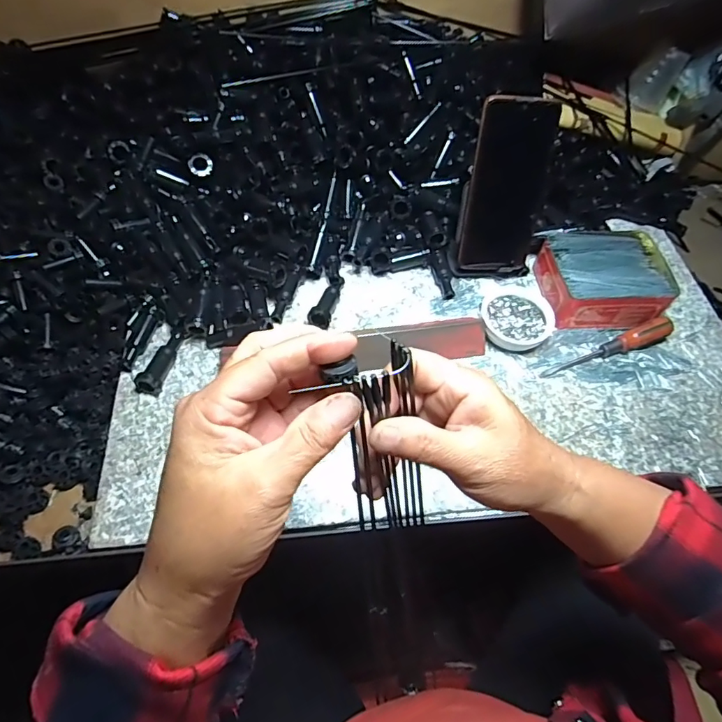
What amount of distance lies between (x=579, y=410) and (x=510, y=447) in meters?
0.26

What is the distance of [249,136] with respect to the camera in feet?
1.82

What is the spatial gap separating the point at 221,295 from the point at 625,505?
409 mm

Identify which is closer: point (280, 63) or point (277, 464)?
point (277, 464)

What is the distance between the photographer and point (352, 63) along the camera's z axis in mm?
595

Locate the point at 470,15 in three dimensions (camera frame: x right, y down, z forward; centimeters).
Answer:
(14.4, -45.2, 63.9)

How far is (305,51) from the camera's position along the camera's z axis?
602 mm

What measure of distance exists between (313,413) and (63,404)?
1.128ft

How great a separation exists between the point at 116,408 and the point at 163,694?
30.1 centimetres

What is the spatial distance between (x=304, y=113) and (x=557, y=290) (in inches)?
13.89

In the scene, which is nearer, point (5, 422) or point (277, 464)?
point (277, 464)

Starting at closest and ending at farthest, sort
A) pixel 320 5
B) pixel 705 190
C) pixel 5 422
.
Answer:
pixel 5 422, pixel 320 5, pixel 705 190

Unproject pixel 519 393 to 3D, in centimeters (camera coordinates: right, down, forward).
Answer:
(15.6, 3.2, 47.5)

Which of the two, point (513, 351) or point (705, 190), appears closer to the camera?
point (513, 351)

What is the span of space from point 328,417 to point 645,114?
2.386ft

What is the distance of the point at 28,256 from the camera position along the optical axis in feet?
1.61

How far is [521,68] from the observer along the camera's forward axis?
0.64m

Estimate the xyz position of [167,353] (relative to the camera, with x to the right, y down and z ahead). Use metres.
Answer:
(-0.186, -0.007, 0.465)

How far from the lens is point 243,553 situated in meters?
0.19

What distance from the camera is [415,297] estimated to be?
54.0 centimetres

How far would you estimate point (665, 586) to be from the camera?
0.938 feet

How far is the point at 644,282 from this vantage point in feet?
1.68

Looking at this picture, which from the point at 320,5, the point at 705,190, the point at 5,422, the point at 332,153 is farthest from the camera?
the point at 705,190
